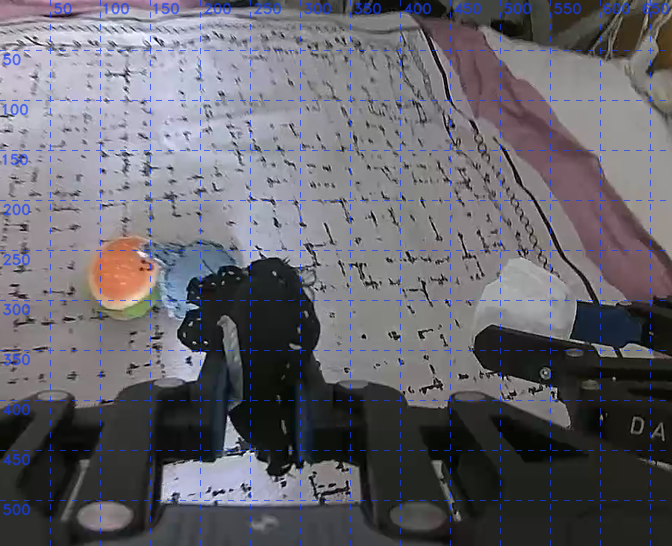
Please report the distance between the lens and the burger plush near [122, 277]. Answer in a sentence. I'd say 330 mm.
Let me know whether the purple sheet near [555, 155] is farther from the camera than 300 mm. Yep
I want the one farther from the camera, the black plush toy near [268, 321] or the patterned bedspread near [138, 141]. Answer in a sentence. The patterned bedspread is further away.
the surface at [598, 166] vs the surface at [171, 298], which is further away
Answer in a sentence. The surface at [598, 166] is the farther one.
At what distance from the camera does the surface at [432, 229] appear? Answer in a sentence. The surface at [432, 229] sits about 464 mm away.
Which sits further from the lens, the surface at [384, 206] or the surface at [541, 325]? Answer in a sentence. The surface at [384, 206] is the more distant one.
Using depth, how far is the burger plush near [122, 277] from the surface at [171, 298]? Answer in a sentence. I'd say 35 mm.
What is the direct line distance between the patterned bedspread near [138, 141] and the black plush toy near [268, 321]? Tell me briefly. 389 mm or so.
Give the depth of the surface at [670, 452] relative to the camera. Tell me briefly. 132 mm, roughly.
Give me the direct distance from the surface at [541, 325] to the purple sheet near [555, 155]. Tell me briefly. ~441 mm
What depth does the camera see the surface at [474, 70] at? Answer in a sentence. Its depth is about 684 mm.
